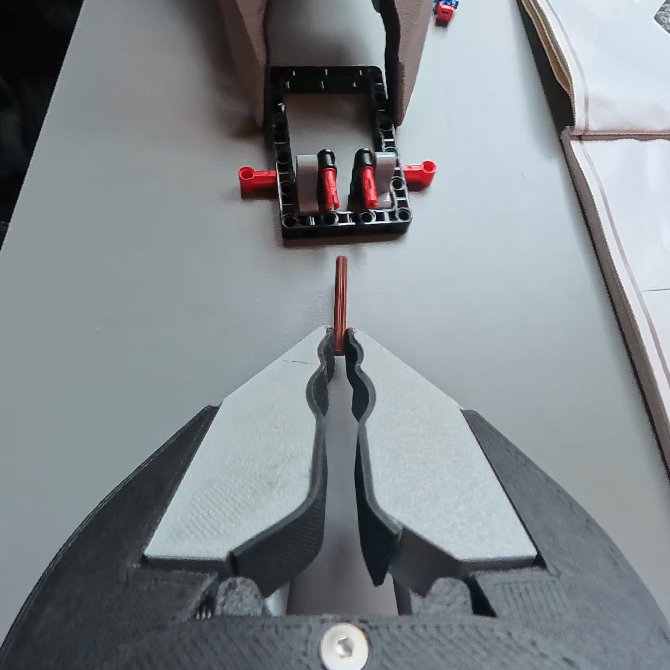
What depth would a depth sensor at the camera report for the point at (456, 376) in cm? about 16.0 centimeters
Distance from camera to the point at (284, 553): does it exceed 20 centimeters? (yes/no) no
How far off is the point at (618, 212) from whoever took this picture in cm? about 19.2 centimeters
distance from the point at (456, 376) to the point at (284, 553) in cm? about 11.2 centimeters
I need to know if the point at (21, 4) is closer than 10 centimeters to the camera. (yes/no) no
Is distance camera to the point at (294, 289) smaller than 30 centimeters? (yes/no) yes
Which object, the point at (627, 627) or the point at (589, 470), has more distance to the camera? the point at (589, 470)
